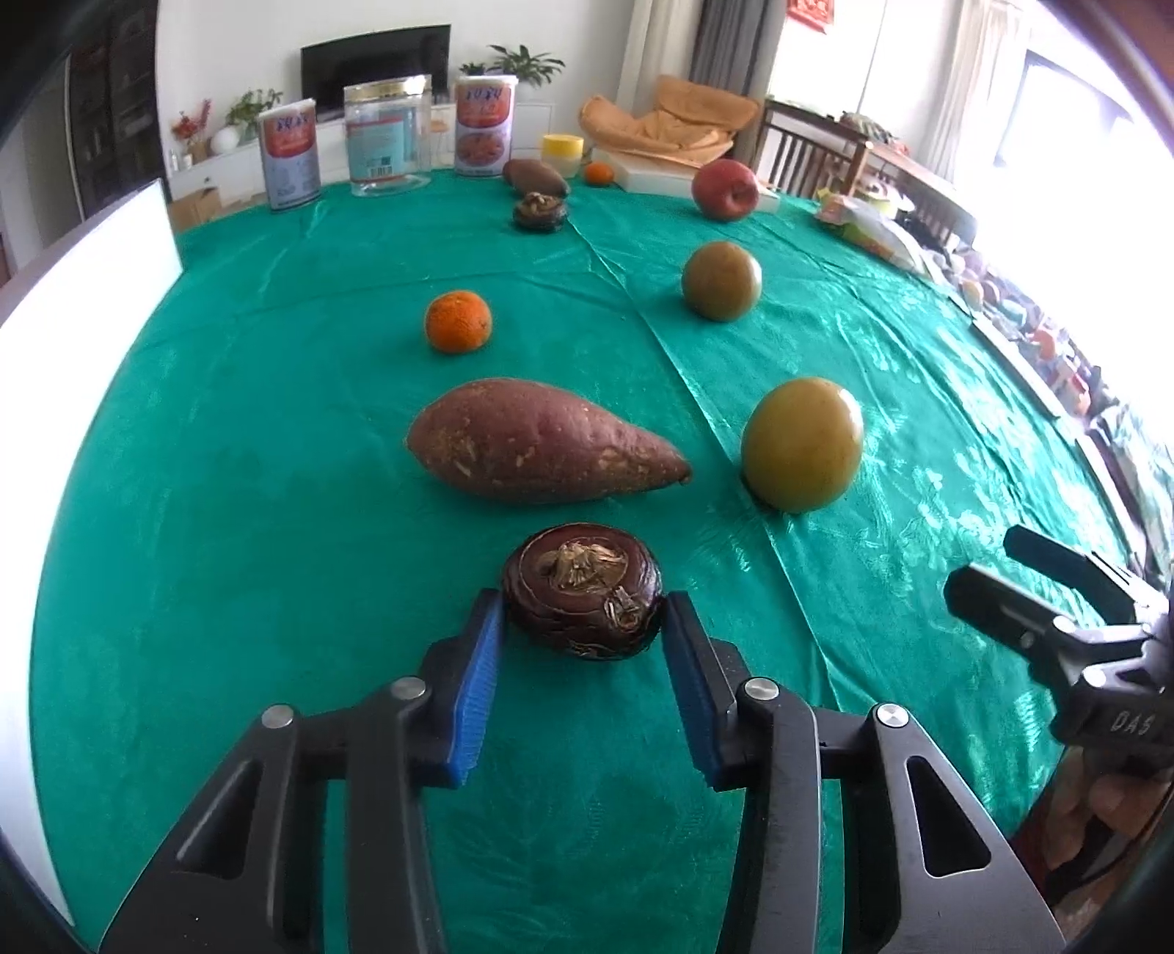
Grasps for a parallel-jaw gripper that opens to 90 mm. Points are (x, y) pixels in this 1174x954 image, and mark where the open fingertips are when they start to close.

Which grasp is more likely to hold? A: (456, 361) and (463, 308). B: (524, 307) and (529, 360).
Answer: A

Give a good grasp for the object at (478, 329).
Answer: [[410, 349], [504, 322]]

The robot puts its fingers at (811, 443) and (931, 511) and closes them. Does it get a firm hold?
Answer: No

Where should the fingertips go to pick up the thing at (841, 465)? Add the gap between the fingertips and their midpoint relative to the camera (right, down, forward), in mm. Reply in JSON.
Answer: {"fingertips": [[718, 425], [865, 498]], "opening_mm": 68, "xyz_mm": [83, -9, 161]}

